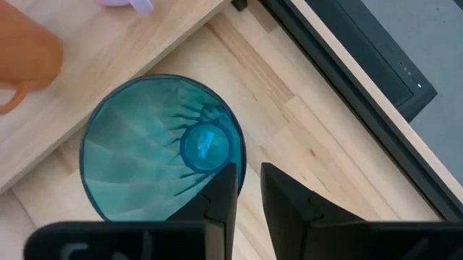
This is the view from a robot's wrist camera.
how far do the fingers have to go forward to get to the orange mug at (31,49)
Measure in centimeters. 12.5 centimeters.
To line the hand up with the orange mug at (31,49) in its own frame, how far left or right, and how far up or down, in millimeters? Left by 189 millimeters, then up by 52 millimeters.
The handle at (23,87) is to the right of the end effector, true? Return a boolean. False
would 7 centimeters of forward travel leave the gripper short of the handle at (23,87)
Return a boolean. True
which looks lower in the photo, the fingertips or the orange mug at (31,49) The fingertips.
